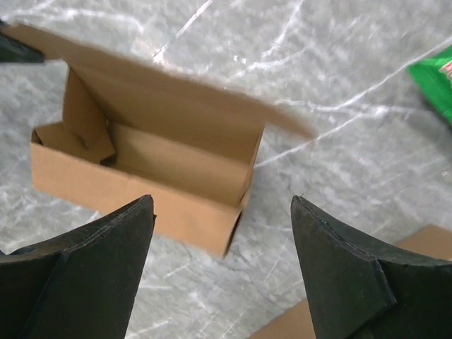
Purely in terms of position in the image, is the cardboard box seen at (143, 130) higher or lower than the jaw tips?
higher
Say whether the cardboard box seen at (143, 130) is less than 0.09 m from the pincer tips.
no
